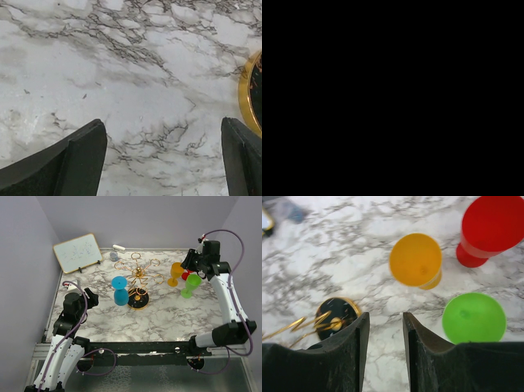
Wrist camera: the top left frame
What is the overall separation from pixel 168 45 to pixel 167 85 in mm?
49

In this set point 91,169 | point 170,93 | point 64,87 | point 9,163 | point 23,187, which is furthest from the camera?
point 170,93

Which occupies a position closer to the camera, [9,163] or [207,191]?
[9,163]

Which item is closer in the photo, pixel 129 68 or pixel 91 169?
pixel 91 169

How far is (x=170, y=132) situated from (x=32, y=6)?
20.0cm

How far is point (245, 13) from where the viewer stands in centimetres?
41.1

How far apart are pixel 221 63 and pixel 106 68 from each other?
14.7cm

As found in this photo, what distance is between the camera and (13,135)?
1.027 ft

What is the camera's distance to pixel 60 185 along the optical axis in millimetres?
95

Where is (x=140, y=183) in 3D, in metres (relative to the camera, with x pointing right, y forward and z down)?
(0.011, 0.332, 0.090)

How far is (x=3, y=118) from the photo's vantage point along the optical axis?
31.4 cm

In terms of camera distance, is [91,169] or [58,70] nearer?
[91,169]

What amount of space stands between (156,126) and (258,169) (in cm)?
26.4

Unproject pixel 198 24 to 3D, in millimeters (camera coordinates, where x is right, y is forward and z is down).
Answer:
(87, 388, -95)

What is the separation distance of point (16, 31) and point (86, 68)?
78 millimetres

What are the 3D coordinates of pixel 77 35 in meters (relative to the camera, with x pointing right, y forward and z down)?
(-0.057, 0.346, -0.068)

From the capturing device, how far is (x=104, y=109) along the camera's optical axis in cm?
33.8

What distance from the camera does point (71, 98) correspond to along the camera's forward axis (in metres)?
0.332

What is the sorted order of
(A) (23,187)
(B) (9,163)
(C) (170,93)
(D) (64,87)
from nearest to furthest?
(A) (23,187)
(B) (9,163)
(D) (64,87)
(C) (170,93)

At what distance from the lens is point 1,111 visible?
1.032 feet

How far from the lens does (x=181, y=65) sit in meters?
0.370

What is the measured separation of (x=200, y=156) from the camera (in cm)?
35.4

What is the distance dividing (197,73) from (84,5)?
0.152 meters
